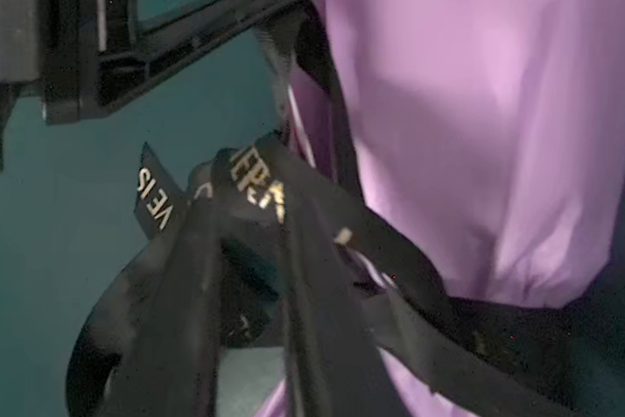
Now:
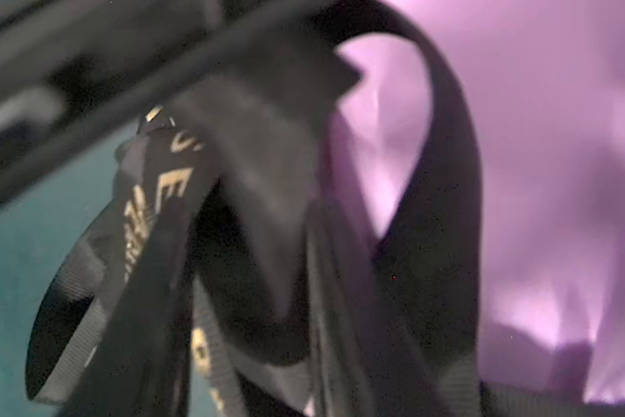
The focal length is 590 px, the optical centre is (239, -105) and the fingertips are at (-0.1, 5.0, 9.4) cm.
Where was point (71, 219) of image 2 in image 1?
[96, 282]
